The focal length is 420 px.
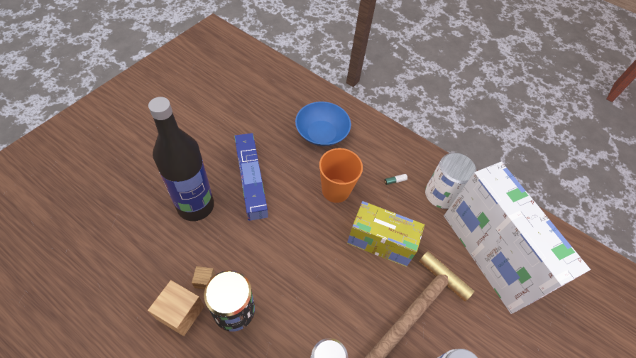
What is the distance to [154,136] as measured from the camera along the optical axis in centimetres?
94.8

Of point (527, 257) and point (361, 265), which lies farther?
point (361, 265)

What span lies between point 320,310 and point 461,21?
90.01 inches

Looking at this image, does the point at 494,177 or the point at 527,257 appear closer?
the point at 527,257

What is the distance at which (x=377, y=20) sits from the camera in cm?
246.7

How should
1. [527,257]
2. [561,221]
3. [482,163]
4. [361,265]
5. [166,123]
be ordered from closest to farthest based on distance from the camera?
[166,123], [527,257], [361,265], [561,221], [482,163]

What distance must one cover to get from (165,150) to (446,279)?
1.817 feet

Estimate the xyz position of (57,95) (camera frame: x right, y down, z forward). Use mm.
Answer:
(-1242, -397, 1990)

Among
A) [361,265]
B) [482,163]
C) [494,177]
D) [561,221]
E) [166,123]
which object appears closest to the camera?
[166,123]

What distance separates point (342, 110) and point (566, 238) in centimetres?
55.7

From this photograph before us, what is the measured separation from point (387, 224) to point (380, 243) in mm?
37

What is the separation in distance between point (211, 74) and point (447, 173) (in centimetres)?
63.5

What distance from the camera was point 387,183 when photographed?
2.991ft

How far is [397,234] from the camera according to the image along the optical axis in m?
0.771

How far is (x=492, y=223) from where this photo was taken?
74.8 cm

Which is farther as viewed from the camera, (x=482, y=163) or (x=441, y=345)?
(x=482, y=163)

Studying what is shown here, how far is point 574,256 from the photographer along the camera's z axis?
67.1 cm

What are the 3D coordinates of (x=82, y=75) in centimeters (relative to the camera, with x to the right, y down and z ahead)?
(-116.5, -51.1, 206.9)

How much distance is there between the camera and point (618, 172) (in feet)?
6.508

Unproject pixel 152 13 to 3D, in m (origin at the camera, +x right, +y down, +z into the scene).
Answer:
(-0.934, -0.930, 2.356)

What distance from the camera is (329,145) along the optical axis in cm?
92.9

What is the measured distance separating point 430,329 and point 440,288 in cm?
7.5

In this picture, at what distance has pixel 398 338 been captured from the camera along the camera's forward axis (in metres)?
0.726
